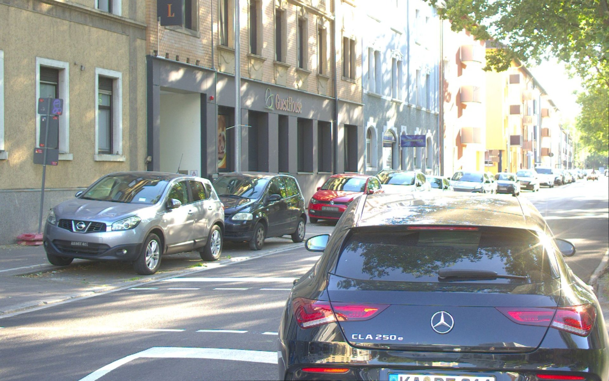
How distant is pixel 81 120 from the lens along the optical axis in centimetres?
2398

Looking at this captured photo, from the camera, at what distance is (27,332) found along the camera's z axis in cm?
1138

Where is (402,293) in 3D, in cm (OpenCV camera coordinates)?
(49, 52, 530)

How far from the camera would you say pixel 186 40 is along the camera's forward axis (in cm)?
2895

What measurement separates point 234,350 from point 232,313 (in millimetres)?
2765

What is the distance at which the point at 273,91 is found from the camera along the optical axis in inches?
1404

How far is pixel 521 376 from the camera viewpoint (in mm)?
5123

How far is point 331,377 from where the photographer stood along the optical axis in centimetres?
513

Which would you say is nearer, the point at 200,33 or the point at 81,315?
the point at 81,315

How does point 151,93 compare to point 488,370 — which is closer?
point 488,370

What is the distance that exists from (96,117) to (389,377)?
20.4 metres

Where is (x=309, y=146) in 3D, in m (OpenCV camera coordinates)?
(0.27, -1.51, 40.74)

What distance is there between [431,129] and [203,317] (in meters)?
49.6

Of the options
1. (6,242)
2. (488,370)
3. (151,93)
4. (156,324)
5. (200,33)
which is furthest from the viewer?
(200,33)

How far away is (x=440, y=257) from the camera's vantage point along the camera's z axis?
5483 millimetres

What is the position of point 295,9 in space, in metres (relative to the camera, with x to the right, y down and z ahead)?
(-0.24, -6.14, 37.98)

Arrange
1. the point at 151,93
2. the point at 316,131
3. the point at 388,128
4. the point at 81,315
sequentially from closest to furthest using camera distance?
1. the point at 81,315
2. the point at 151,93
3. the point at 316,131
4. the point at 388,128

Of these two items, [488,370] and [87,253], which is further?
[87,253]

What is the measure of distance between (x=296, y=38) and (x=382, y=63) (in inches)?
498

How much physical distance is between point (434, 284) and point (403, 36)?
4936cm

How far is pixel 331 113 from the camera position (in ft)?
137

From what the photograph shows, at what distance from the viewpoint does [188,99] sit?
30.9 metres

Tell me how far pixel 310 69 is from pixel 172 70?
1198 centimetres
